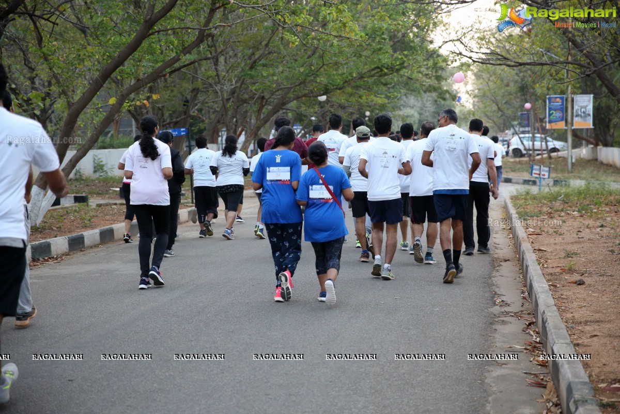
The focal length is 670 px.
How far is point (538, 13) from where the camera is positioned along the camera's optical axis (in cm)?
1102

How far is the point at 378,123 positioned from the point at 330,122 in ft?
9.75

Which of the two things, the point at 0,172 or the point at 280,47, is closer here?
the point at 0,172

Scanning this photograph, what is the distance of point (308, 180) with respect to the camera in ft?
22.0

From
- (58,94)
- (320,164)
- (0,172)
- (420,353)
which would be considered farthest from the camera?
(58,94)

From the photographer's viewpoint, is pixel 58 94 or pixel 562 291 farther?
pixel 58 94

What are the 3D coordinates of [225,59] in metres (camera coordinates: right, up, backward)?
(-3.13, 5.41, -24.66)

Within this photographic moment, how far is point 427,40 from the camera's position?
12.9 m

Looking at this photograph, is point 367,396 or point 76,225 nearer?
point 367,396

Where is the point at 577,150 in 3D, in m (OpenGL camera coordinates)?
(19.61, 4.11, -49.09)

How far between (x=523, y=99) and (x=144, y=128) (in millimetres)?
42049

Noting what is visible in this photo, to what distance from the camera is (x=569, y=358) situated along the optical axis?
4387 mm

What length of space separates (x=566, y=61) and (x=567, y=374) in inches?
338

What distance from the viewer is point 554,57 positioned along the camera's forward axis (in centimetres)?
1336

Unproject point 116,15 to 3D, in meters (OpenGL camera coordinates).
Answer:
(-5.02, 4.96, -17.38)

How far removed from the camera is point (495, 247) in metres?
11.0

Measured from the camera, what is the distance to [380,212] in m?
8.38

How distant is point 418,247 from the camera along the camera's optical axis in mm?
9234

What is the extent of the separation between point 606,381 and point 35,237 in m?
9.88

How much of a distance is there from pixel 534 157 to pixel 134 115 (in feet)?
89.6

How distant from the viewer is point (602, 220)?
41.4 ft

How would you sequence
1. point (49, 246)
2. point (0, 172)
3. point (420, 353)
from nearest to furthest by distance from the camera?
point (0, 172), point (420, 353), point (49, 246)

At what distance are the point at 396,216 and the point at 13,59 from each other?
1748 centimetres
